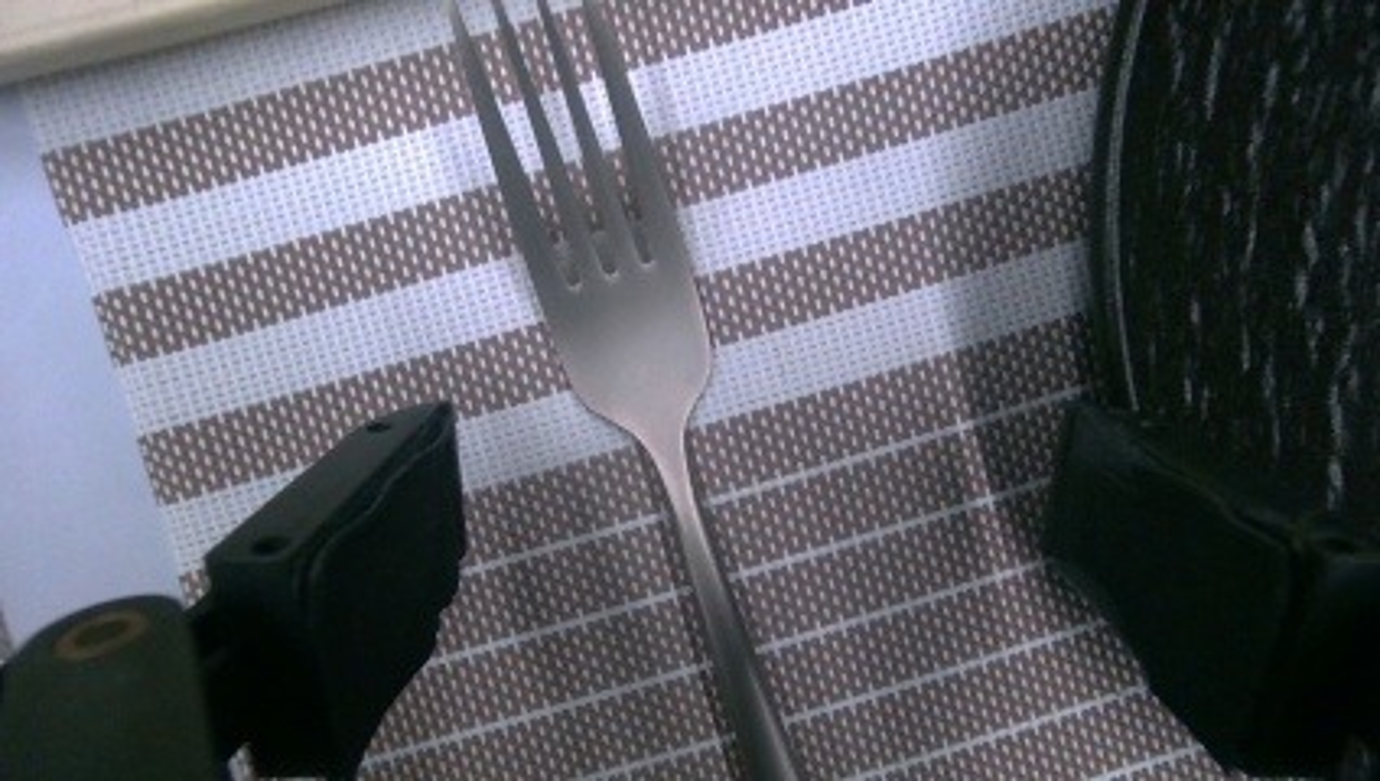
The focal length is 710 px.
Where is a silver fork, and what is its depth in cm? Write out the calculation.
Pixel: (629, 310)
Endpoints: (583, 403), (707, 364)
Size in the image = sqrt((707 - 583)^2 + (403 - 364)^2) = 130 px
Physical size ≈ 2.0 cm
Depth = focal length * physical size / size in the image = 710 * 2.0 / 130 = 10.9 cm
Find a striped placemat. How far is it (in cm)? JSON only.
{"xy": [912, 148], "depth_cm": 11.2}
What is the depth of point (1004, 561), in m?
0.117
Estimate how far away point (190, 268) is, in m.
0.108
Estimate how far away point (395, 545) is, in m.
0.075
